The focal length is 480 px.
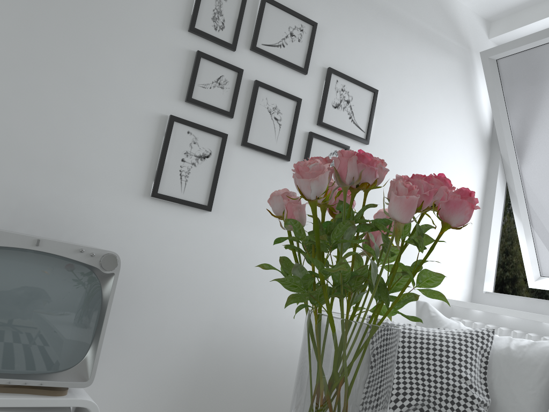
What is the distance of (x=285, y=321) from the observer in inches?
77.0

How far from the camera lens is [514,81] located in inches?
96.4

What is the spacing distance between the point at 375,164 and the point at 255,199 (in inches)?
44.6

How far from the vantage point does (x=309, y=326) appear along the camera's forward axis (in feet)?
2.63

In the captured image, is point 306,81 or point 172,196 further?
point 306,81

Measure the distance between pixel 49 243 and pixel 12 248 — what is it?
84mm

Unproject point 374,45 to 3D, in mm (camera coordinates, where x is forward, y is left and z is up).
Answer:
(2244, -472, 755)

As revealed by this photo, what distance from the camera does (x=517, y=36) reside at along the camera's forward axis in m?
2.60

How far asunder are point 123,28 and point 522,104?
1.97m

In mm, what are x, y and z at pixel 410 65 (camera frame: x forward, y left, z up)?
(2360, -677, 699)

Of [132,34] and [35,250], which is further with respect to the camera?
[132,34]

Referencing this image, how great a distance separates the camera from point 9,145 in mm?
1474

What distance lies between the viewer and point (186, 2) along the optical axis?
5.84 feet

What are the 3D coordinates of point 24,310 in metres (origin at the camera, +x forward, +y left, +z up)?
(1.14, 0.60, -0.25)

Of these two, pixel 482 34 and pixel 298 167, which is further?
pixel 482 34

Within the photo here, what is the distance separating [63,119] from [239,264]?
0.81 meters

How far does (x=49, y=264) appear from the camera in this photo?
1184mm

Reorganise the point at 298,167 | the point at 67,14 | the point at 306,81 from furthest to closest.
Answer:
1. the point at 306,81
2. the point at 67,14
3. the point at 298,167

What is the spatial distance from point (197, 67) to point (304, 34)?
0.53 meters

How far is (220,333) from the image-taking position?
1.81 m

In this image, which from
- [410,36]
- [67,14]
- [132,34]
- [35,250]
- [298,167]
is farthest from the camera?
[410,36]

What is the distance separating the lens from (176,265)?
1729mm

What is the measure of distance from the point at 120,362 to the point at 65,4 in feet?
3.97
